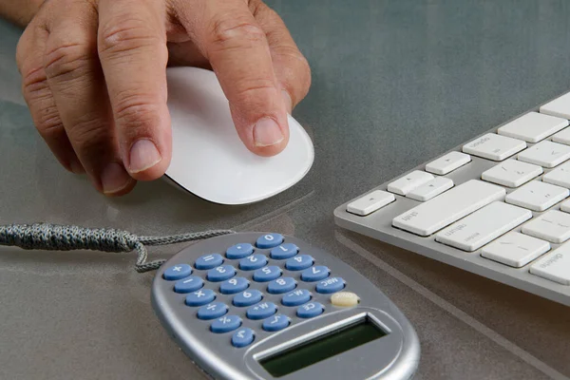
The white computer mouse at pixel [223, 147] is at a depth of 53.0 cm.
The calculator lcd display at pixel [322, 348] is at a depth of 41.6 cm.
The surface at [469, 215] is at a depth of 47.4 cm.
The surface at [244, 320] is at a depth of 42.4 cm.
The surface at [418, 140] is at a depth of 58.3 cm.
